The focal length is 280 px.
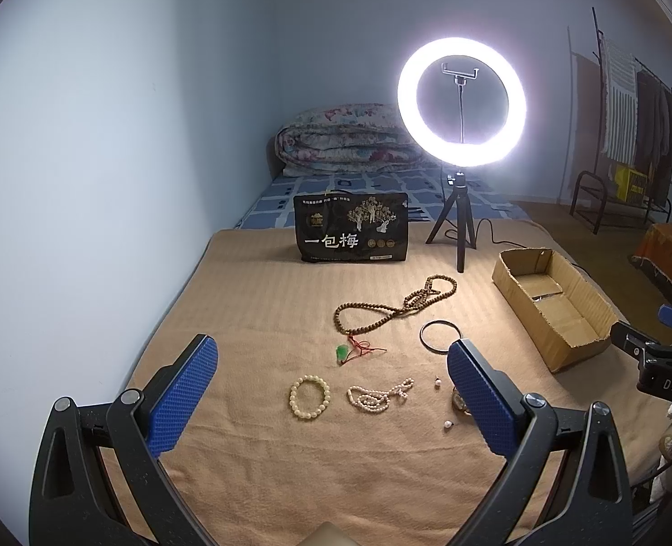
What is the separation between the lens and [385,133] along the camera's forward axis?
1137 mm

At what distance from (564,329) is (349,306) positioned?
404 mm

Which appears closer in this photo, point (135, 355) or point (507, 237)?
point (135, 355)

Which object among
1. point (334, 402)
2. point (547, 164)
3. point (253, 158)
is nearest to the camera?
point (334, 402)

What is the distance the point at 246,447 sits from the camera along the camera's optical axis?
277mm

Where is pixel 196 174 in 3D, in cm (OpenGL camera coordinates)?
(-35.1, 24.5, -60.7)

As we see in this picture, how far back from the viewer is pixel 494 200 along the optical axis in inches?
36.35

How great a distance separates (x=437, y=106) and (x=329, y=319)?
439 mm

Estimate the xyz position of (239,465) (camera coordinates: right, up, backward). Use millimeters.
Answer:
(-111, -228, -256)

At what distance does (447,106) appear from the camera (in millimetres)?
430

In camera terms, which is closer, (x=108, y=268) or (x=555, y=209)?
(x=108, y=268)

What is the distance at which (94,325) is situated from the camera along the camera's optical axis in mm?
295

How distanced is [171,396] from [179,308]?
0.489 meters

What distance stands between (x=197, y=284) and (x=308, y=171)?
2.820 feet

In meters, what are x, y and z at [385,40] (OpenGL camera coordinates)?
(0.295, 1.332, -1.177)

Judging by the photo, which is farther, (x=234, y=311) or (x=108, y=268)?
(x=234, y=311)

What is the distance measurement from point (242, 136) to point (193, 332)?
0.753 m

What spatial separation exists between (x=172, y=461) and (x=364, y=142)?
4.226ft

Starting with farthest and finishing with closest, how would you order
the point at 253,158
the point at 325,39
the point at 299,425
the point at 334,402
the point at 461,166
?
the point at 325,39 → the point at 253,158 → the point at 461,166 → the point at 334,402 → the point at 299,425

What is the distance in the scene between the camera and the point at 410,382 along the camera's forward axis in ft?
1.139

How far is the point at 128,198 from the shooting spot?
0.379m

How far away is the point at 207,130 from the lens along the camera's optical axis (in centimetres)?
63.5

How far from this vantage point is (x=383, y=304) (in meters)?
0.481
